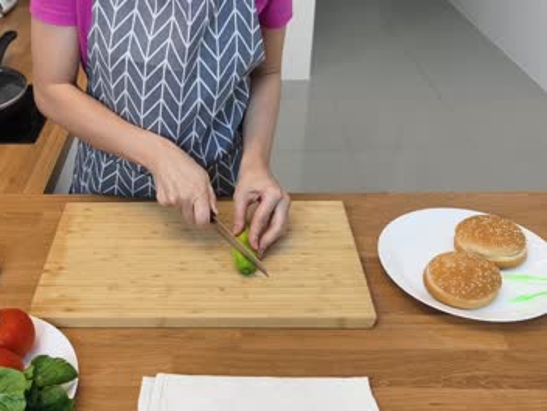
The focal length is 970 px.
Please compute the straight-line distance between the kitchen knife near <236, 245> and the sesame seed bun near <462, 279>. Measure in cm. 29.1 centimeters
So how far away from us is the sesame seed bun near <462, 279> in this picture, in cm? 123.1 centimeters
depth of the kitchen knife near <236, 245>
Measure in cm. 127.9 centimeters
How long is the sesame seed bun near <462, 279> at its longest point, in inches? 4.0 inches
